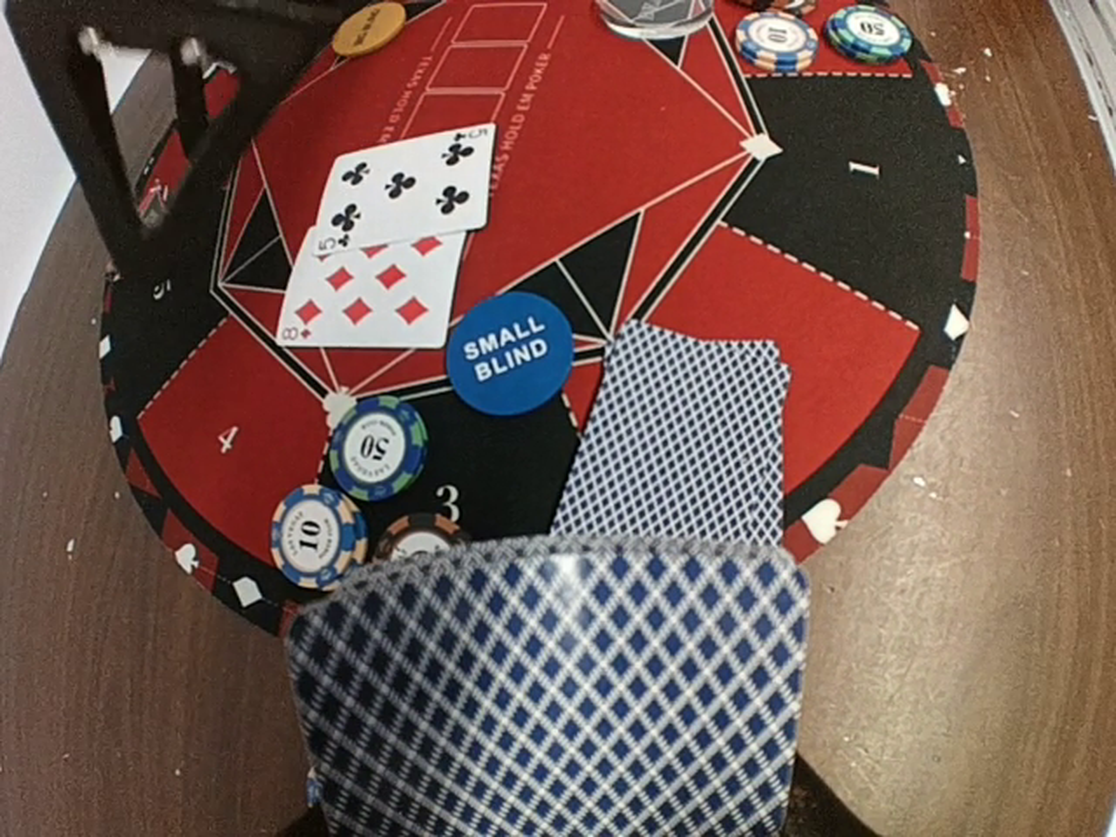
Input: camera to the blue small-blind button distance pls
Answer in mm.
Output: 212 millimeters
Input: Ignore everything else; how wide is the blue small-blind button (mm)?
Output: 49 millimeters
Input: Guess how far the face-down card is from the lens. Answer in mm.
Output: 195 millimeters
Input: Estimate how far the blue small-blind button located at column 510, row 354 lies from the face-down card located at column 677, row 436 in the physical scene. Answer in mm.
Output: 68 millimeters
